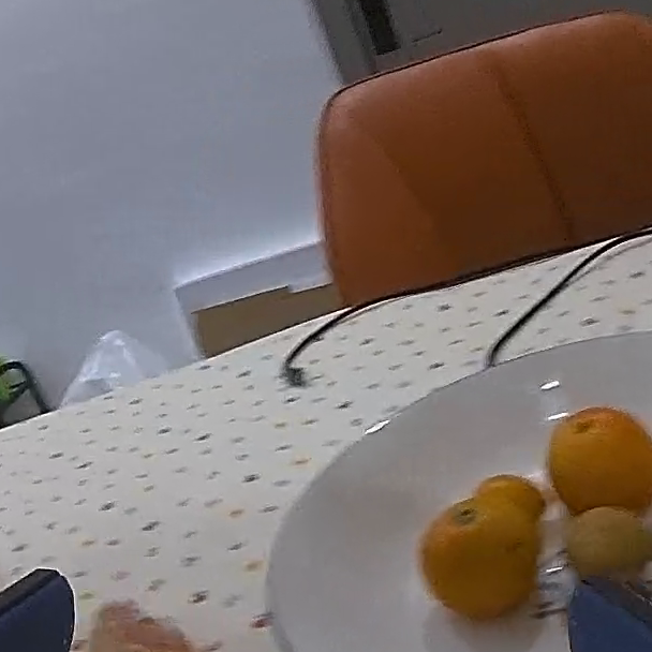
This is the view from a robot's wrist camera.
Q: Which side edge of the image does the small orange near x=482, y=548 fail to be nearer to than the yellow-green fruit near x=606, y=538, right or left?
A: Right
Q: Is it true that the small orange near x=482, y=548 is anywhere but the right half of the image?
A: No
